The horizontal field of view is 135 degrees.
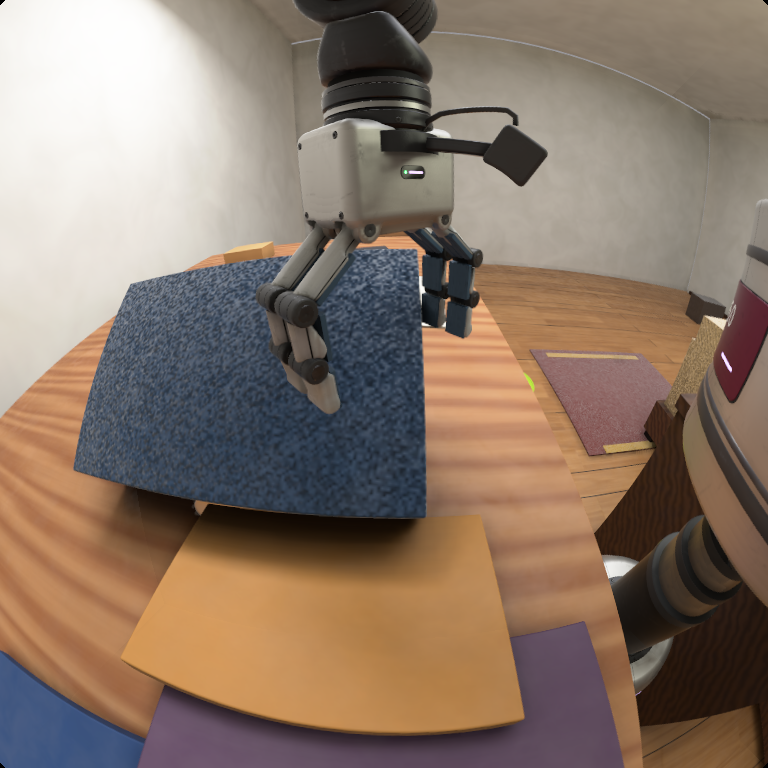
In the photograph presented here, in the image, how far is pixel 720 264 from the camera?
2.663 meters

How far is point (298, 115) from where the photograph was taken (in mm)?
2769

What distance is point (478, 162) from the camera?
9.986 feet

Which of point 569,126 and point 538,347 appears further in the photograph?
point 569,126

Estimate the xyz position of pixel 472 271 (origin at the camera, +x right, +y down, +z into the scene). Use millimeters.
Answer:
(68, -86, 232)

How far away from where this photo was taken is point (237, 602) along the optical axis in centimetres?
17.9

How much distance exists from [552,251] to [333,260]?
4406 millimetres

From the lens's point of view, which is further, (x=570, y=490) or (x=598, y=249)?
(x=598, y=249)

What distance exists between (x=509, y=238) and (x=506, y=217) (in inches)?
10.78

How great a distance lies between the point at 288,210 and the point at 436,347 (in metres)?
3.203

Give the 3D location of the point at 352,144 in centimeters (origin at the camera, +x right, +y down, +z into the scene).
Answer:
(-1.5, -11.1, 12.2)

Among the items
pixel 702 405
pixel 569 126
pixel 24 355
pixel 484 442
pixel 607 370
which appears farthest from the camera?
pixel 569 126

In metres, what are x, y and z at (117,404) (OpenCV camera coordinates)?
(-0.267, 0.021, 0.249)

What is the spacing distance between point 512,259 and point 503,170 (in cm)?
419.6

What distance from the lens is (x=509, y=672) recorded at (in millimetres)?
128

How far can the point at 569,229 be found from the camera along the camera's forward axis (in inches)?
133.14

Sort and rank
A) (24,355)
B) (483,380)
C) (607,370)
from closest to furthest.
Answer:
(483,380) < (24,355) < (607,370)

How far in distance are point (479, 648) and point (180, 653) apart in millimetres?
194

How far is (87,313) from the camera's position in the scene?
33.42 inches

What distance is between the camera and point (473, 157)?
3.014m

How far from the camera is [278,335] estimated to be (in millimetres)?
181

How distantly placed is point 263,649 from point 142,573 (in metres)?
0.175

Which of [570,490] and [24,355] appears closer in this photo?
[570,490]
